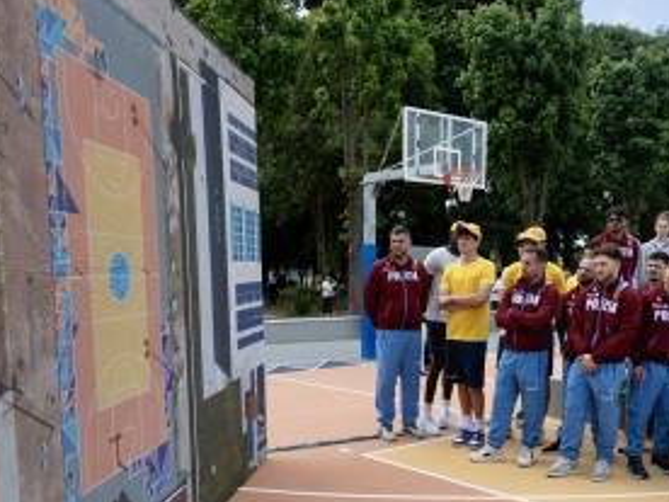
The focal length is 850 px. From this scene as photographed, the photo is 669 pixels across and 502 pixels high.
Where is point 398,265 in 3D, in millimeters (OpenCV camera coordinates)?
(572, 137, 7472)

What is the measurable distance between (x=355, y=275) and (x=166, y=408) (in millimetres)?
18692

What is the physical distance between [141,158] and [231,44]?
1836 centimetres

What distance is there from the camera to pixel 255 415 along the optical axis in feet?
22.1

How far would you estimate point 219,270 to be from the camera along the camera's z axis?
5792 millimetres

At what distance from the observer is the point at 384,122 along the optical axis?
23893 millimetres

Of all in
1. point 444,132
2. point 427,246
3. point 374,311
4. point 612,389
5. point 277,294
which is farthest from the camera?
point 277,294

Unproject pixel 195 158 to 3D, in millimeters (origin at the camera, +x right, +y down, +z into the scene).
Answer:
(-851, -554, 5418)

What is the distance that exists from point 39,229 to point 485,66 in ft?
74.3

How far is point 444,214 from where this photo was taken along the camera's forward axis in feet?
95.3

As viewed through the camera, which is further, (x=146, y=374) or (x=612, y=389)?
(x=612, y=389)

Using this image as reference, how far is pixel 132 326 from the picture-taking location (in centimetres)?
417

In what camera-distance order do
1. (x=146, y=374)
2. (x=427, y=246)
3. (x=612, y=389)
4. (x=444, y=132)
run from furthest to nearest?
(x=427, y=246), (x=444, y=132), (x=612, y=389), (x=146, y=374)

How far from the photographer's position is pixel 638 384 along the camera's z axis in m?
6.54

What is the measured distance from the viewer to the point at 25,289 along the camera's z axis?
3144 millimetres

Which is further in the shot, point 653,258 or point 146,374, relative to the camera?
point 653,258

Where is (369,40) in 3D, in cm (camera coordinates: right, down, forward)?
(95, -536, 2266)

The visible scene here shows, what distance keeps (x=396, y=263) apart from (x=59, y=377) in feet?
14.6

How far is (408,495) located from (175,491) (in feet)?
6.20

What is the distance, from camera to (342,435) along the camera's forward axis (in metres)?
8.16

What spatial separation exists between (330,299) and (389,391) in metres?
20.7

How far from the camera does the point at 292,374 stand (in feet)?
42.1

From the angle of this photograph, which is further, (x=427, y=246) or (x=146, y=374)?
(x=427, y=246)
